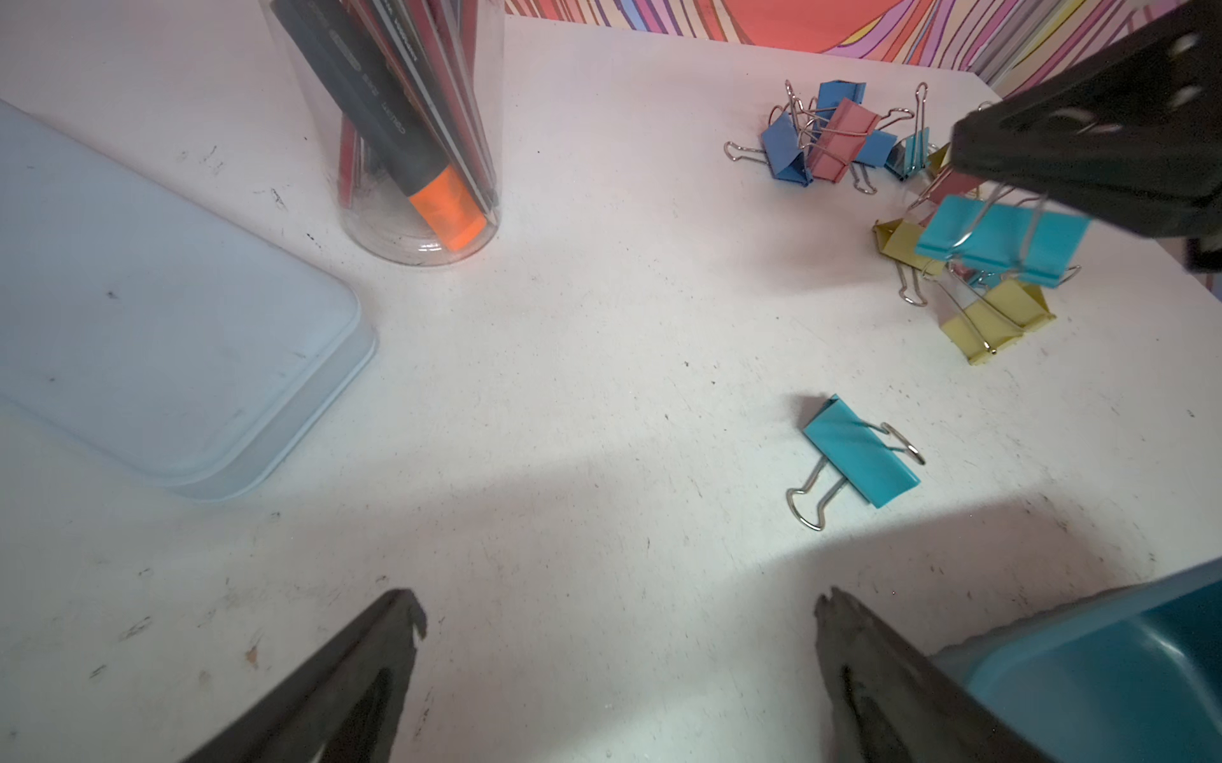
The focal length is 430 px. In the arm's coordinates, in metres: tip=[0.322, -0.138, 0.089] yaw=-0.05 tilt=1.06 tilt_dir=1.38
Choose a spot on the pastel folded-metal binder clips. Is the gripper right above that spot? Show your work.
Pastel folded-metal binder clips: at (834, 136)
Going straight down, the gripper lands at: (564, 638)
Error right in the image ~ 0.188 m
Error up in the image ~ 0.319 m
Image right, in the arm's axes = (cos(yaw), sin(yaw)) = (cos(-0.05), sin(-0.05)) = (0.999, -0.050)
Image up, in the arm's axes = (-sin(yaw), cos(yaw)) = (0.050, 0.999)
Move = error right * image right + error up * image up = 0.188 * (0.999, -0.050) + 0.319 * (0.050, 0.999) = (0.204, 0.309) m
Goal = tip + move = (0.322, -0.138) + (0.204, 0.309) = (0.526, 0.171) m
Length of the move = sqrt(0.204**2 + 0.309**2) = 0.370 m
Lined up (within 0.02 m)? 0.370 >= 0.02, so no
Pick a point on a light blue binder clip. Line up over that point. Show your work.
Light blue binder clip: at (1001, 238)
Going straight down, the gripper lands at: (564, 638)
Error right in the image ~ 0.169 m
Error up in the image ~ 0.138 m
Image right, in the arm's axes = (cos(yaw), sin(yaw)) = (cos(-0.05), sin(-0.05)) = (0.999, -0.050)
Image up, in the arm's axes = (-sin(yaw), cos(yaw)) = (0.050, 0.999)
Move = error right * image right + error up * image up = 0.169 * (0.999, -0.050) + 0.138 * (0.050, 0.999) = (0.176, 0.129) m
Goal = tip + move = (0.322, -0.138) + (0.176, 0.129) = (0.498, -0.009) m
Length of the move = sqrt(0.176**2 + 0.129**2) = 0.218 m
Lined up already (within 0.02 m)? 0.218 >= 0.02, so no
